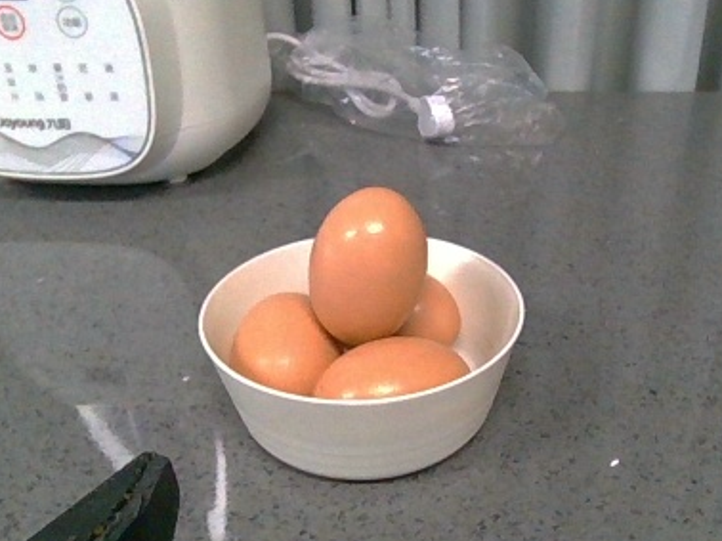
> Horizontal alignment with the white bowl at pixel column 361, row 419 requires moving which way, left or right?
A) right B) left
B
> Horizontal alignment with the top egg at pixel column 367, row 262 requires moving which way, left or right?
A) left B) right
A
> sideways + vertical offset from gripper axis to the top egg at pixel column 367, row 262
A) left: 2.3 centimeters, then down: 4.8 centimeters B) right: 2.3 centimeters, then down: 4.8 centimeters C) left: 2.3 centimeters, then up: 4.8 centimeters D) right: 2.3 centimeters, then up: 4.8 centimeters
A
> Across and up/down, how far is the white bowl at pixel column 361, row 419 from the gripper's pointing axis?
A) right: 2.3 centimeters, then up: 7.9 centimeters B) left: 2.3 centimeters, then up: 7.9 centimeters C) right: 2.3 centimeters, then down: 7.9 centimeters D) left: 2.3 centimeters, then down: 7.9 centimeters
D
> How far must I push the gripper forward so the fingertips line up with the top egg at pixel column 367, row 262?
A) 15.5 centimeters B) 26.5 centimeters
A
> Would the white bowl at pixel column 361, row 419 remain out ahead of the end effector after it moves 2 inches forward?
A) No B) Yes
B
